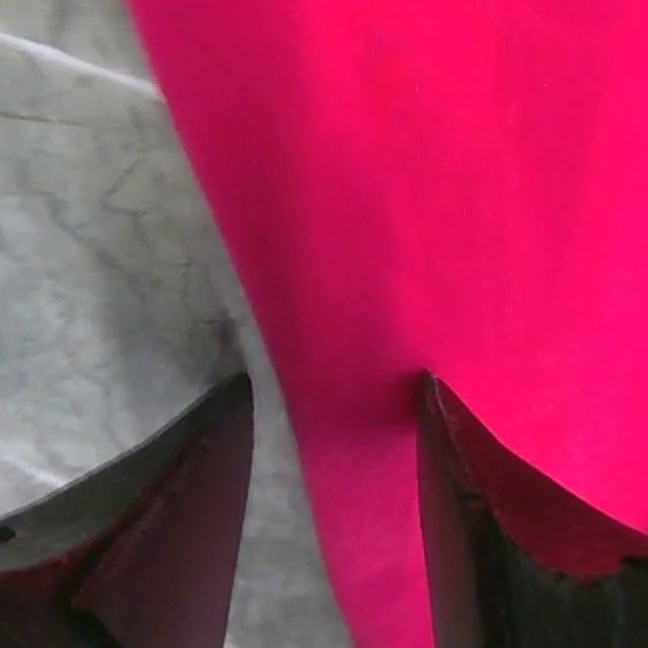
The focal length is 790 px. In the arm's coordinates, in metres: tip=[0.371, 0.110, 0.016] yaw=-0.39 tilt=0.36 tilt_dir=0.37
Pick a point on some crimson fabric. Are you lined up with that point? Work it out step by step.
Crimson fabric: at (577, 119)
Going straight down, the gripper lands at: (331, 393)
Gap right in the picture ≈ 0.044 m
Gap up in the picture ≈ 0.049 m
Picture right, in the arm's axes = (cos(yaw), sin(yaw)) = (cos(-0.39), sin(-0.39)) = (0.925, -0.380)
Picture up, in the arm's axes = (-sin(yaw), cos(yaw)) = (0.380, 0.925)
Move = gap right × picture right + gap up × picture up = 0.044 × (0.925, -0.380) + 0.049 × (0.380, 0.925) = (0.059, 0.029) m
Goal = tip + move = (0.371, 0.110) + (0.059, 0.029) = (0.430, 0.139) m
Length of the move = √(0.059² + 0.029²) = 0.066 m
Lined up (within 0.02 m)? 0.066 ≥ 0.02, so no
